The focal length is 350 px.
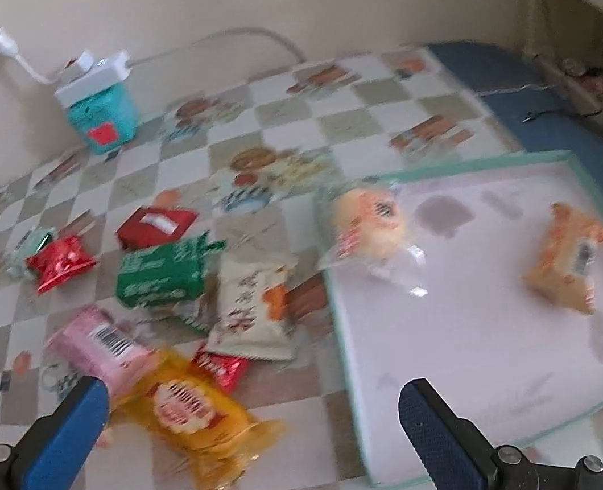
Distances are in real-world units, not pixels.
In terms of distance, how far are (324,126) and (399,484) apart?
1.171 feet

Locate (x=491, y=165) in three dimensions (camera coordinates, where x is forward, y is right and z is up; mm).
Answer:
(295, 184, 78)

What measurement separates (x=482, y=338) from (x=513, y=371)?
0.036 meters

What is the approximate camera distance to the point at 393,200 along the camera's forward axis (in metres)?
0.255

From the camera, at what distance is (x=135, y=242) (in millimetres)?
286

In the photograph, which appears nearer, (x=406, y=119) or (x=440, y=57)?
(x=406, y=119)

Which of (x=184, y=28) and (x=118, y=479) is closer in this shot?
(x=118, y=479)

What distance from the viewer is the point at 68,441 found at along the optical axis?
64 millimetres

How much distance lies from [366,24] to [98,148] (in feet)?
1.484

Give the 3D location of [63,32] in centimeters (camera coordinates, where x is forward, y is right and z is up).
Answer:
(34.0, -31.5, 31.4)

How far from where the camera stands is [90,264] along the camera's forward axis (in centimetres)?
30.3

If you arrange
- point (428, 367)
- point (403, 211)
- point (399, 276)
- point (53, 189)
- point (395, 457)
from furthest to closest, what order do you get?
point (53, 189), point (403, 211), point (399, 276), point (428, 367), point (395, 457)

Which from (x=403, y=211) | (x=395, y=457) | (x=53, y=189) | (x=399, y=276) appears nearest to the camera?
(x=395, y=457)

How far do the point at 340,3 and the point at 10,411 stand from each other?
2.198 ft

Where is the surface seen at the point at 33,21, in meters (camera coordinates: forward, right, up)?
(0.305, -0.350, 0.331)

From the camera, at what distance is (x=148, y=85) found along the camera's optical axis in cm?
45.9

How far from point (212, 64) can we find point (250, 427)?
0.482 metres

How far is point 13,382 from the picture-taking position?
24.9 centimetres

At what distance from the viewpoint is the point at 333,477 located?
189 millimetres

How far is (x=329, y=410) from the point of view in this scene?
0.216 metres

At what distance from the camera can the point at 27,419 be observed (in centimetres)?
22.5

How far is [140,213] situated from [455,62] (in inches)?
19.55
